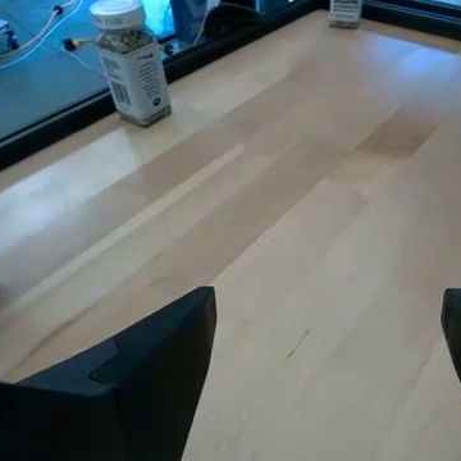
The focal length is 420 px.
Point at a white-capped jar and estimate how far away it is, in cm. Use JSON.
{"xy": [126, 40], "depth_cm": 36.4}
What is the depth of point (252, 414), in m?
0.22
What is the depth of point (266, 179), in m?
0.36
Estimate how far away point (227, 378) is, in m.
0.23
